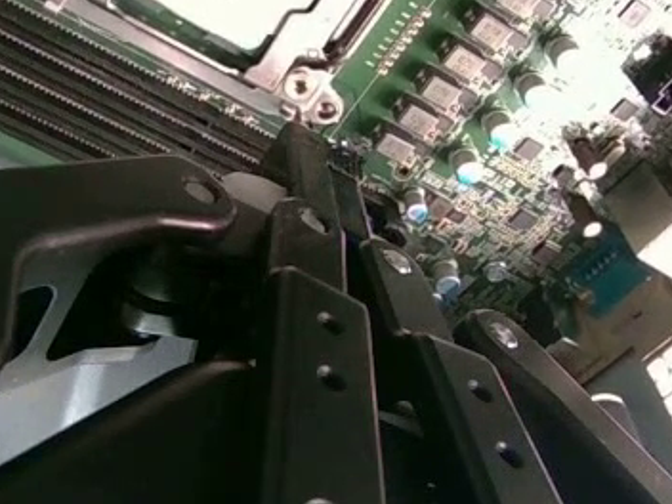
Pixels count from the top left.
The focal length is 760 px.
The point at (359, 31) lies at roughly 19.4 cm from the camera.
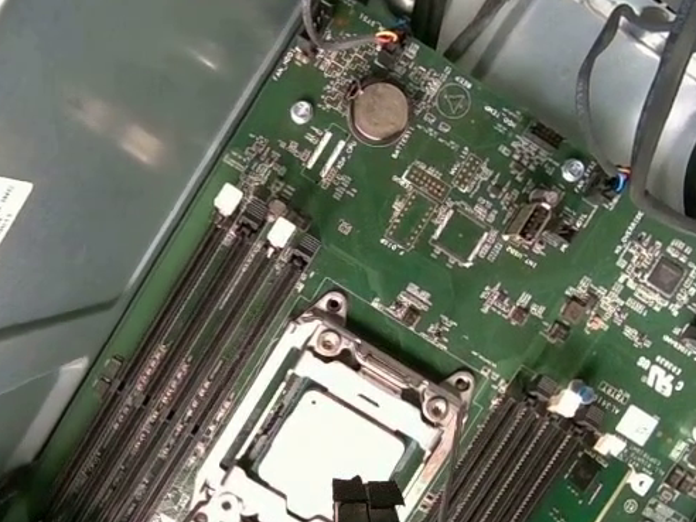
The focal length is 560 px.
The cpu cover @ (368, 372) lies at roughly 19.9 cm from the camera.
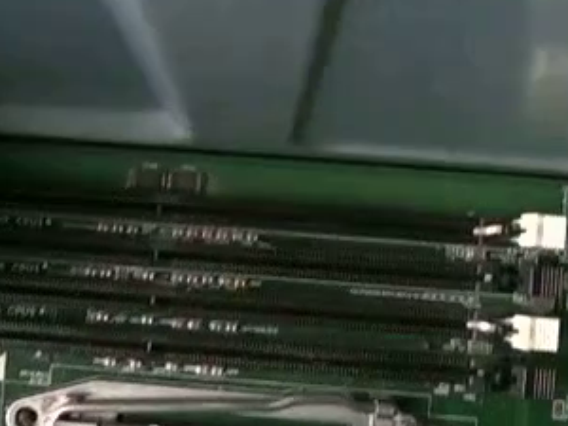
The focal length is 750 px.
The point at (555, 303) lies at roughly 17.0 cm from the camera.
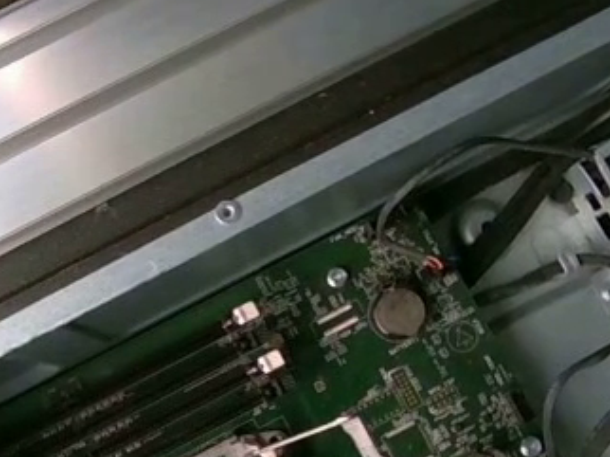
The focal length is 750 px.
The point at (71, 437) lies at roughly 28.1 cm from the camera.
